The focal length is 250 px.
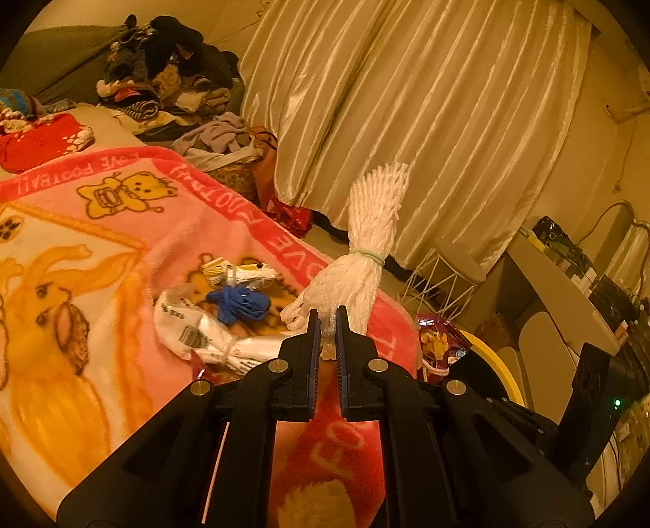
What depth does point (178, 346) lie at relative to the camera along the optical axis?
181mm

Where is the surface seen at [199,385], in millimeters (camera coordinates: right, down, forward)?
(-40, 41, 65)

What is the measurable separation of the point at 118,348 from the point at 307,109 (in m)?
1.468

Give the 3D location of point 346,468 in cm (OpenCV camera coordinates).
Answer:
(2.1, 20.4, 17.9)

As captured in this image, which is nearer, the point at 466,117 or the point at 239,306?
the point at 239,306

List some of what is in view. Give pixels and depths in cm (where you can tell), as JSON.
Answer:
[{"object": "white foam net", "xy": [368, 244]}, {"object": "blue crumpled bag", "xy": [240, 305], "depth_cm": 26.4}, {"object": "curtain", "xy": [447, 102], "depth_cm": 104.7}]

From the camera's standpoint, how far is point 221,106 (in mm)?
1403

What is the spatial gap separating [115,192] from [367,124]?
1.307 metres

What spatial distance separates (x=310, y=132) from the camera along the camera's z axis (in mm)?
1325

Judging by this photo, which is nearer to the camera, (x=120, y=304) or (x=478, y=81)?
(x=120, y=304)

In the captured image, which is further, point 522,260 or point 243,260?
point 522,260

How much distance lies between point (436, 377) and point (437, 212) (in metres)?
1.339

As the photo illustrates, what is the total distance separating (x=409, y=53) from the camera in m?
1.013

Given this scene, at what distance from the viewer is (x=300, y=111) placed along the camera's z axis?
1287 mm

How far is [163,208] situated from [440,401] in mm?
476

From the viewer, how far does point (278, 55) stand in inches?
50.47

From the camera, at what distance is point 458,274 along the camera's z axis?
1.080m

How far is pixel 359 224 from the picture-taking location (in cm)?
16.4
